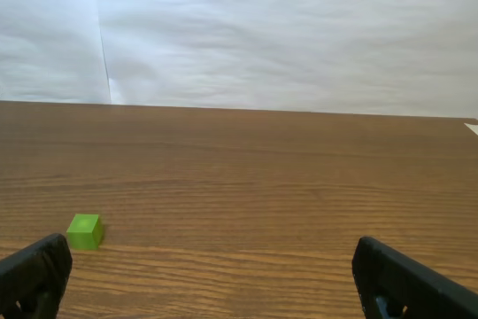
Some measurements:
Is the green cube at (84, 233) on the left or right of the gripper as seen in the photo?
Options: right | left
left
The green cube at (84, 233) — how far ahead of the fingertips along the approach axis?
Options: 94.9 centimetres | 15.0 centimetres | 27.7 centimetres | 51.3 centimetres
15.0 centimetres
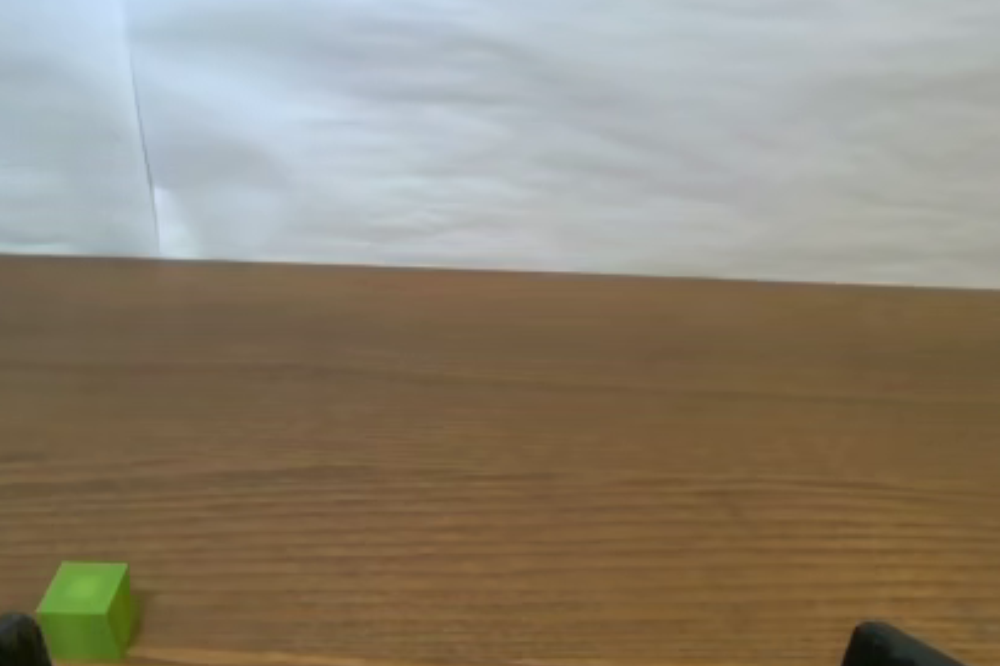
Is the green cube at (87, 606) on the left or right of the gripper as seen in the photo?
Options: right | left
left
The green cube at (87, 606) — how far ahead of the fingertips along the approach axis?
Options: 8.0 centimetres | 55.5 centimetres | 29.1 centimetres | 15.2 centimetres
15.2 centimetres
